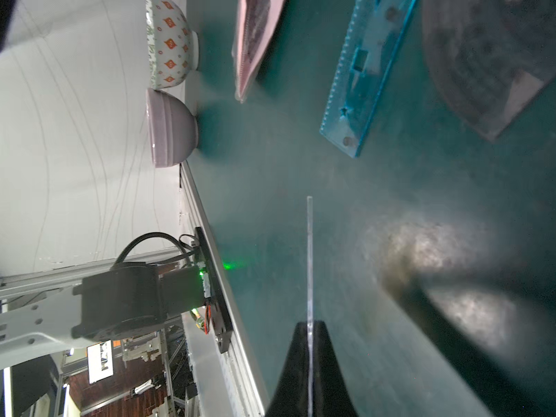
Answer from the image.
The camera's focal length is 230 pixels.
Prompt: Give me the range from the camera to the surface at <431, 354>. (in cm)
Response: 8.9

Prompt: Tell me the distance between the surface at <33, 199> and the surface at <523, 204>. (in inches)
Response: 27.8

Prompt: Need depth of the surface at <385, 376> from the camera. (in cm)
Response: 11.0

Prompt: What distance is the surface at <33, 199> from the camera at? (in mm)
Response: 511

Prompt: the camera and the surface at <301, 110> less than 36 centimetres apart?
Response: Yes.

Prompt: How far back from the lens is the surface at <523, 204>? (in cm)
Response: 6.1

